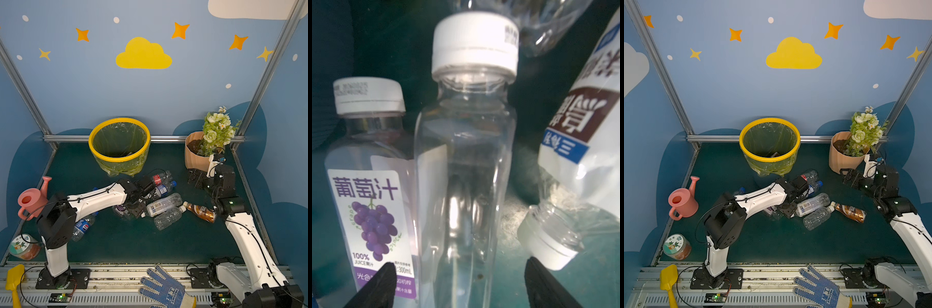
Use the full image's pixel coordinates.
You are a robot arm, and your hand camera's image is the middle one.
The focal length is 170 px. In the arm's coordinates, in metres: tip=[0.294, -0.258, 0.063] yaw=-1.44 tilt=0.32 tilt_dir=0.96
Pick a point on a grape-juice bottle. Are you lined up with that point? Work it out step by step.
Grape-juice bottle: at (371, 203)
Spot straight below the gripper: (470, 217)
Offset right in the picture ≈ -0.058 m
Offset up in the picture ≈ 0.025 m
Picture right, in the arm's axes = (cos(yaw), sin(yaw)) = (cos(-1.44), sin(-1.44)) = (0.130, -0.991)
Picture up, in the arm's axes = (-sin(yaw), cos(yaw)) = (0.991, 0.130)
Move = offset right × picture right + offset up × picture up = -0.058 × (0.130, -0.991) + 0.025 × (0.991, 0.130) = (0.017, 0.061) m
Goal = tip + move = (0.294, -0.258) + (0.017, 0.061) = (0.311, -0.197) m
Distance to move = √(0.017² + 0.061²) = 0.063 m
Lined up (within 0.02 m)? 0.063 ≥ 0.02, so no
